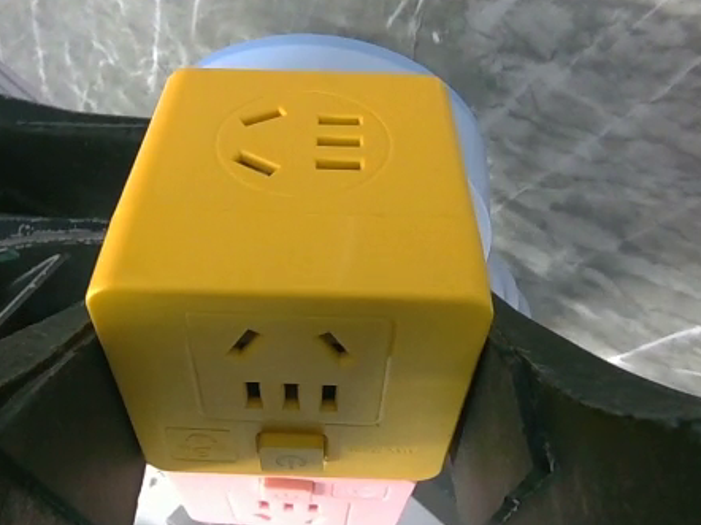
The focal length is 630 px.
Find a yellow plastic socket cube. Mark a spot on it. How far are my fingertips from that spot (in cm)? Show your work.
Where the fingertips would meet: at (302, 266), depth ≈ 14.9 cm
Yellow plastic socket cube: at (298, 241), depth ≈ 9.6 cm
Ahead = object depth - fingertip depth = 9.6 - 14.9 = -5.3 cm
Right of the fingertips ≈ 0.1 cm
Down from the fingertips ≈ -1.0 cm
Total distance = √(ahead² + right² + down²) = √((-5.3)² + 0.1² + (-1.0)²) = 5.4 cm
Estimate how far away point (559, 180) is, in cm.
22.6
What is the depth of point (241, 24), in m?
0.310
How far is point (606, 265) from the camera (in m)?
0.232
